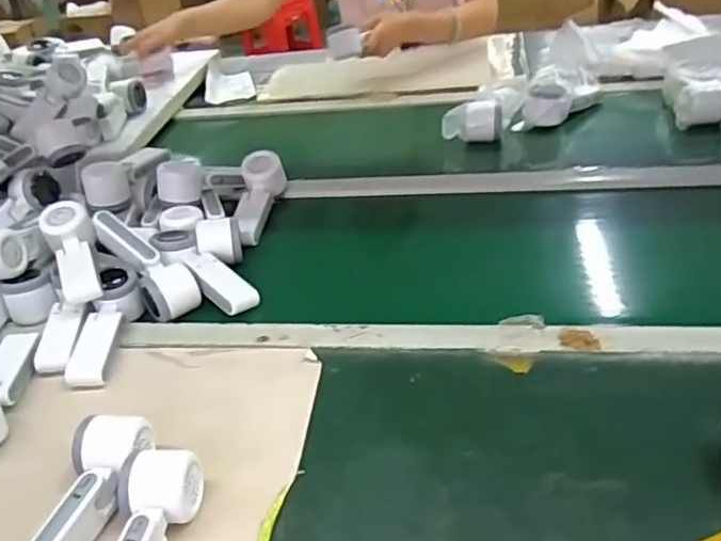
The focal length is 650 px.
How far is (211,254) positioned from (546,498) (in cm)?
48.2

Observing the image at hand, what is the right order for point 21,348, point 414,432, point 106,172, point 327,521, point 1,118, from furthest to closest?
point 1,118 > point 106,172 > point 21,348 > point 414,432 > point 327,521

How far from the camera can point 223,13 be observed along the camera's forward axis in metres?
1.54

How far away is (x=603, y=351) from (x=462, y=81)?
90.3 cm

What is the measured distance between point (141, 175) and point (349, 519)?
629 millimetres

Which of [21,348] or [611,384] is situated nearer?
[611,384]

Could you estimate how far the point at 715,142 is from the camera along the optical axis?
105.3 centimetres

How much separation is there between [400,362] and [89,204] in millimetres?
509

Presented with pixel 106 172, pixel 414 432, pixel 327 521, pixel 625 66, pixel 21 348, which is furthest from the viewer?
pixel 625 66

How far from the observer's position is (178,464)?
19.66 inches

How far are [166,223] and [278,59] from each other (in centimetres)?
89.7

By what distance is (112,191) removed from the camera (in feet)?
2.91

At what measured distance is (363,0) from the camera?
158.8 centimetres

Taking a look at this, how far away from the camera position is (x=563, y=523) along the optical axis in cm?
48.8

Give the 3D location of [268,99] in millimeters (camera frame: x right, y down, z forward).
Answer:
(-197, -353, 1395)

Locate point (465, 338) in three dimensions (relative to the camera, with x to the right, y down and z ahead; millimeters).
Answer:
(106, 72, 668)

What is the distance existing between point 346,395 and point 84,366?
0.28 m

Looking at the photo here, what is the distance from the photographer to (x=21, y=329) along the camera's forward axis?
767mm

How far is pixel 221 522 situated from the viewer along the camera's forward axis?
1.649ft

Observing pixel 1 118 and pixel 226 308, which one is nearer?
pixel 226 308

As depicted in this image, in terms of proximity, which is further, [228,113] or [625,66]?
[228,113]

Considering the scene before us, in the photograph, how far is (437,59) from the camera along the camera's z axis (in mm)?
1410

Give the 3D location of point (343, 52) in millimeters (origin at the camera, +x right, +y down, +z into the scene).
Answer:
(-36, -415, 1307)
